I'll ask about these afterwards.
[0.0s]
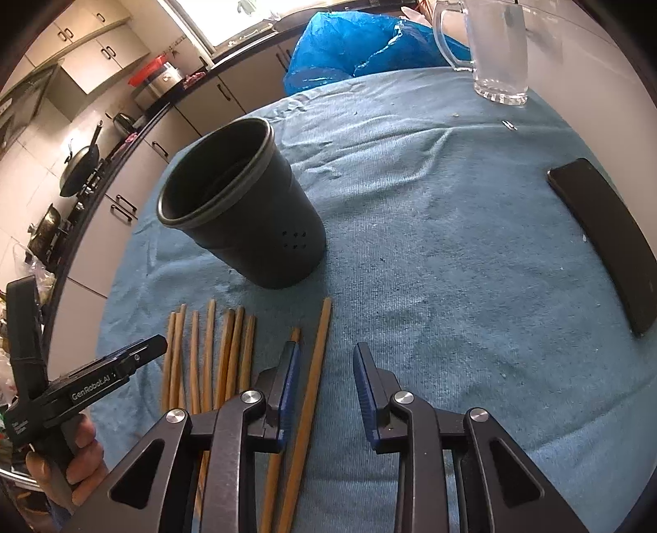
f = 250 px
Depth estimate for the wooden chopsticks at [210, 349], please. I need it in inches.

7.4

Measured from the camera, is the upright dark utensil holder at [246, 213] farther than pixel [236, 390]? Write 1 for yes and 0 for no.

0

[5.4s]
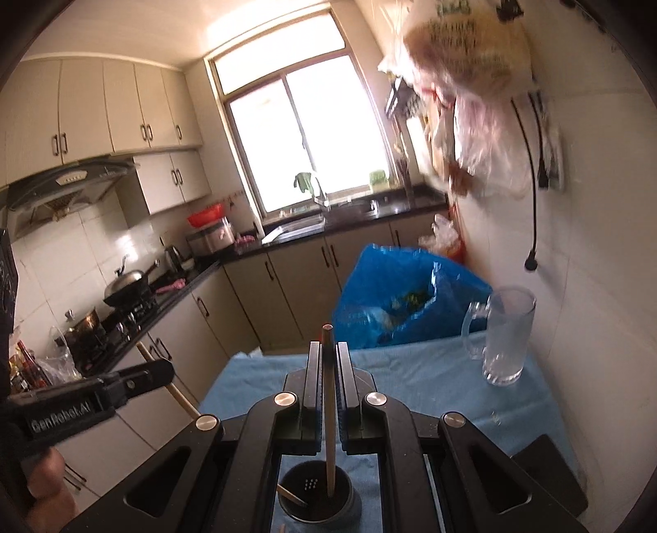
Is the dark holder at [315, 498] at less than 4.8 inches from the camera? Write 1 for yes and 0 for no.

0

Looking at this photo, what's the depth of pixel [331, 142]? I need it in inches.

67.0

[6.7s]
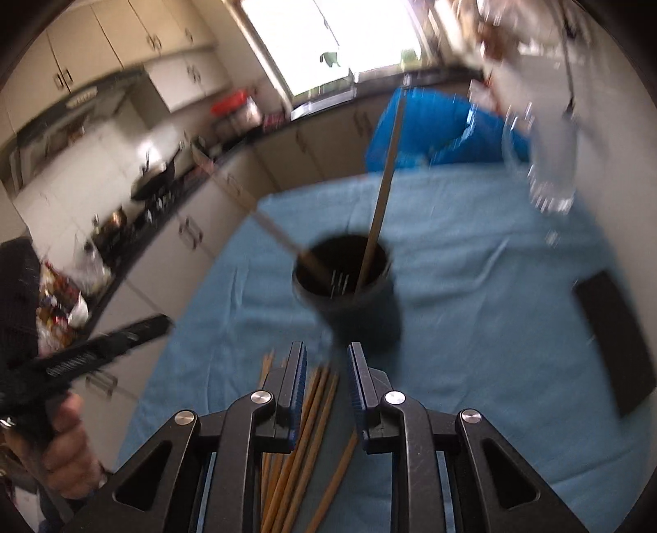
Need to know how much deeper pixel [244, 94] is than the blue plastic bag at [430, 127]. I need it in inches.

35.2

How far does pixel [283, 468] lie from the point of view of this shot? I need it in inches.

7.4

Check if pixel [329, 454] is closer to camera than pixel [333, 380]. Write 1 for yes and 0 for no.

1

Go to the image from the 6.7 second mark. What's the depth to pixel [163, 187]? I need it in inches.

43.1

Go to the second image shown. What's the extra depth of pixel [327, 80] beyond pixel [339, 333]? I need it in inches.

29.8

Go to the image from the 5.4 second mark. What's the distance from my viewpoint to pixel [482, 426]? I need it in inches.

11.0

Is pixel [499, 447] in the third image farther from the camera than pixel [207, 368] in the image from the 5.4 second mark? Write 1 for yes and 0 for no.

0

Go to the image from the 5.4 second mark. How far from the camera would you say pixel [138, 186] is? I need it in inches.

47.2

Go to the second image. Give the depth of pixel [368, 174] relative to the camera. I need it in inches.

68.5

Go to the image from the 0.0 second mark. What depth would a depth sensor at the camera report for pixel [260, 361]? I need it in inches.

6.7

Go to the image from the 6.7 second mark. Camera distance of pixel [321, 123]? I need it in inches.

47.8

